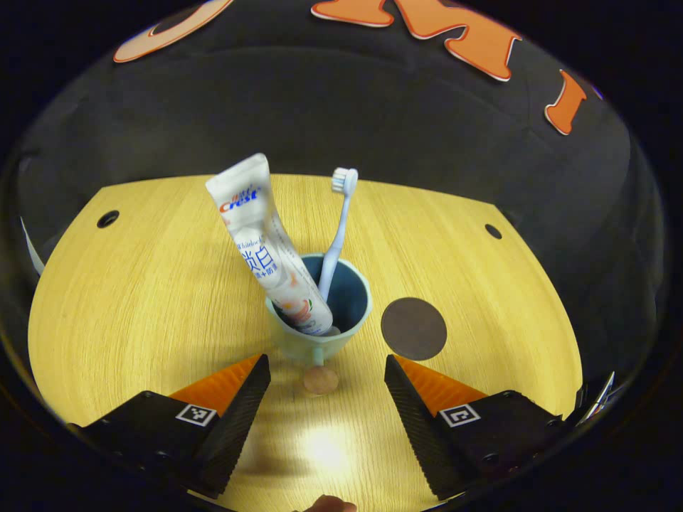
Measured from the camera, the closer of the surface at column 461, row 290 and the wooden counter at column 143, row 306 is the wooden counter at column 143, row 306.
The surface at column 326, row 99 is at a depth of 11.7 inches.
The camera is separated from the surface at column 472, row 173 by 18.6 inches.
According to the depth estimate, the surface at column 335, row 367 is 9.3 inches from the camera.
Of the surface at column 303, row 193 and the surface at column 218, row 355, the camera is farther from the surface at column 303, row 193.
